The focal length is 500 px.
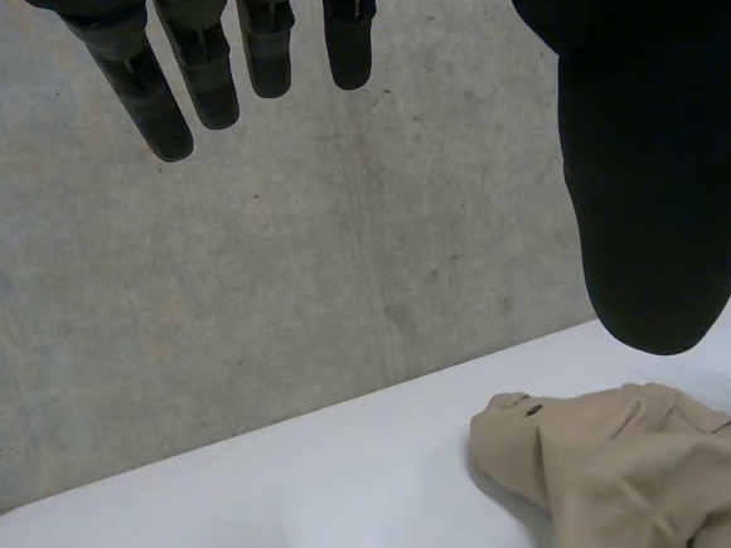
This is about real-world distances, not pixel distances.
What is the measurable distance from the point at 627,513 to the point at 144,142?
0.619 meters

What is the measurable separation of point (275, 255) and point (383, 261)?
15.7cm

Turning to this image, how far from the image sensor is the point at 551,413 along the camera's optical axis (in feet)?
1.428

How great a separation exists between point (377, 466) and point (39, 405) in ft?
1.405

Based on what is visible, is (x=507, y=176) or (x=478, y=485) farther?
(x=507, y=176)

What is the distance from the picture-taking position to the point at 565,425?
0.407 m

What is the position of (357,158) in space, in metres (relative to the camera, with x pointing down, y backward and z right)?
(-0.163, -0.693, -0.011)

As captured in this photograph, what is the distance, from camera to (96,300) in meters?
0.618

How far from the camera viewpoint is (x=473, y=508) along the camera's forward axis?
18.55 inches

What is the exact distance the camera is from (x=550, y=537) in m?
0.419

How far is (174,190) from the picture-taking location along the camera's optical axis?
2.060ft

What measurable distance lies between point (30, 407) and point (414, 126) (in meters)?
0.626

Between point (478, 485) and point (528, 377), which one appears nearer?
point (478, 485)

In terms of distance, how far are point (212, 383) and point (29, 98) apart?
41.2 centimetres

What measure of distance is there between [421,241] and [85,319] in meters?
0.465

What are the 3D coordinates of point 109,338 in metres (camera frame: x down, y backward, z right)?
(0.082, -0.628, -0.327)

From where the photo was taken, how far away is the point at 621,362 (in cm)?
67.7

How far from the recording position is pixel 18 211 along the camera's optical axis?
580 mm

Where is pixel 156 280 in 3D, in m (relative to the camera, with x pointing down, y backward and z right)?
(0.008, -0.636, -0.269)

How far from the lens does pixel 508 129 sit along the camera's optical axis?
0.757 meters
